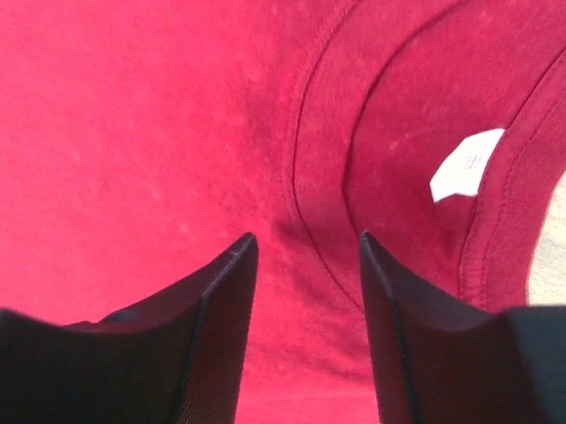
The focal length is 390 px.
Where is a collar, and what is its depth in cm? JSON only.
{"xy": [319, 128], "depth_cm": 14.5}
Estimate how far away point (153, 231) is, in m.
0.181
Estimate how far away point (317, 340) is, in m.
0.187
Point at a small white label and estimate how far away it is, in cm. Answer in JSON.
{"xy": [468, 163], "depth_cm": 14.0}
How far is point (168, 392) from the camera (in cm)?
6.6
